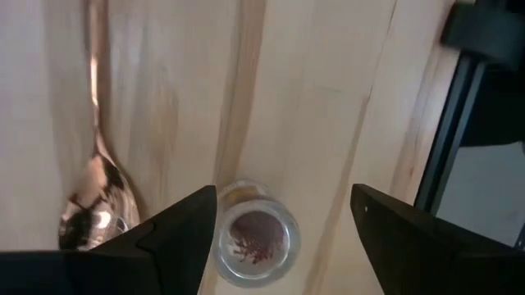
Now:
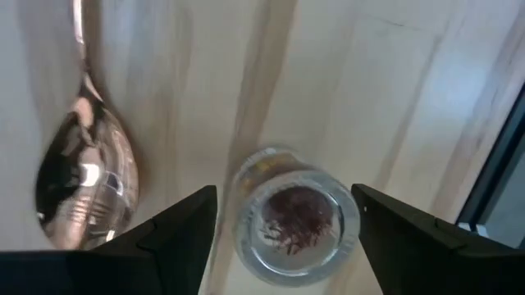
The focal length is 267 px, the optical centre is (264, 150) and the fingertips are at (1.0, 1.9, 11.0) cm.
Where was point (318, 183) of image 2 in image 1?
[273, 210]
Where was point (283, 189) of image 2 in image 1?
[247, 213]
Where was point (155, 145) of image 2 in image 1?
[152, 193]
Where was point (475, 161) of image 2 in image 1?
[410, 188]
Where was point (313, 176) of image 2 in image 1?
[270, 205]
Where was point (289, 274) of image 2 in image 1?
[252, 278]
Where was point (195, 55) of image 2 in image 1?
[182, 119]
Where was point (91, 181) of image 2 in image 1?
[103, 224]
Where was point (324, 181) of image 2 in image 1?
[278, 209]
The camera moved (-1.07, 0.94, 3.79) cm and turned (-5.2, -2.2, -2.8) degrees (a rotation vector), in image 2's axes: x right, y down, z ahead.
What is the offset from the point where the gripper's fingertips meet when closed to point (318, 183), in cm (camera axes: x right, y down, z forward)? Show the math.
Same point in image 1: (273, 210)
Lens distortion: small
Corrected for the turn = (273, 210) rotated by (5.2, 2.2, 2.8) degrees = (281, 186)
Shift in x = 281 − 318 = -37 px
Pixels from centre = 281 − 264 = 17 px
Depth = (focal length × move right − pixels from centre × move ahead) / shift = (267 × (-1.07) − 17 × 3.79) / (-37) = (-285.69 − 64.43) / (-37) = -350.12 / (-37) = 9.5 cm
Right of the camera = (x − centre x) × depth / focal length = (318 − 264) × 9.5 / 267 = 1.9 cm
Down from the camera = (y − centre y) × depth / focal length = (183 − 150) × 9.5 / 267 = 1.2 cm
Offset = (right, down, depth) − fingertips = (1.9, 1.2, 9.5) − (1.0, 1.9, 11.0) = (0.9, -0.7, -1.5) cm
Between the fingers? maybe
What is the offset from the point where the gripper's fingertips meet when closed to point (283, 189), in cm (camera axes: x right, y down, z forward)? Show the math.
Same point in image 1: (247, 213)
Lens distortion: small
Corrected for the turn = (247, 213) rotated by (5.2, 2.2, 2.8) degrees = (255, 187)
Shift in x = 255 − 283 = -28 px
Pixels from centre = 255 − 264 = -9 px
Depth = (focal length × move right − pixels from centre × move ahead) / shift = (267 × (-1.07) − (-9) × 3.79) / (-28) = (-285.69 − (-34.11)) / (-28) = -251.58 / (-28) = 9.0 cm
Right of the camera = (x − centre x) × depth / focal length = (283 − 264) × 9.0 / 267 = 0.6 cm
Down from the camera = (y − centre y) × depth / focal length = (189 − 150) × 9.0 / 267 = 1.3 cm
Offset = (right, down, depth) − fingertips = (0.6, 1.3, 9.0) − (1.0, 1.9, 11.0) = (-0.4, -0.6, -2.0) cm
Between the fingers? maybe
